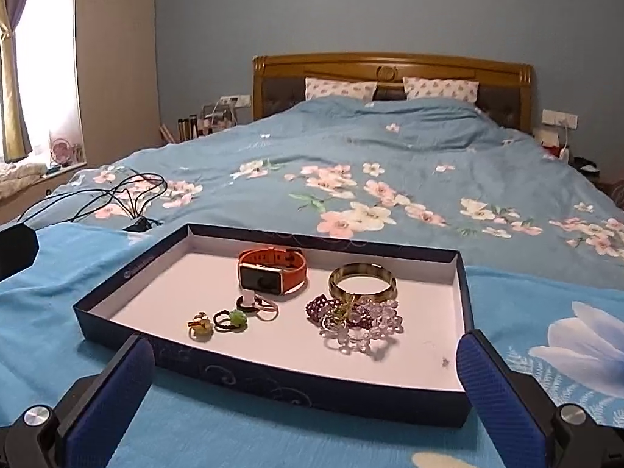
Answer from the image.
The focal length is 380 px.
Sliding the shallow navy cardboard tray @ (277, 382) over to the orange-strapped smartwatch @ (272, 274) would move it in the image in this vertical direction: up.
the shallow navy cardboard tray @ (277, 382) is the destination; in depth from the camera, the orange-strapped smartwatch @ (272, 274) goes closer
